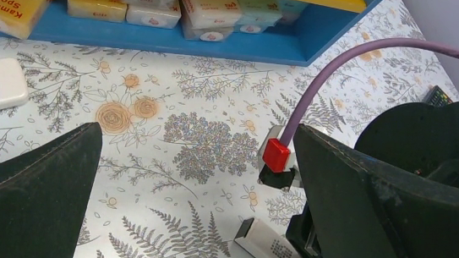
How far is the remote @ (269, 249) in front of your fingers, counting only the gripper's forward direction? -> I'd say 0.012 metres.
Give me the side offset to the remote @ (269, 249), measured from the fingertips. -> About 0.071 metres right, I think.
